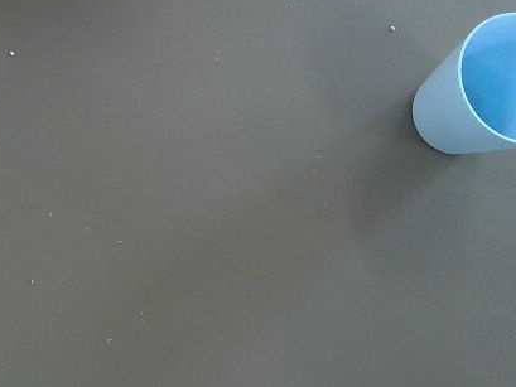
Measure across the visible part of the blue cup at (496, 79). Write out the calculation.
True size: about 7.5 cm
Edge pixels: (488, 18), (506, 148)
Size in pixels = sqrt((506 - 488)^2 + (148 - 18)^2) = 131 px
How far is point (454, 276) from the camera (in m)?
0.39
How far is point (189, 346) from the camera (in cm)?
36.3
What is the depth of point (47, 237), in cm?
36.6
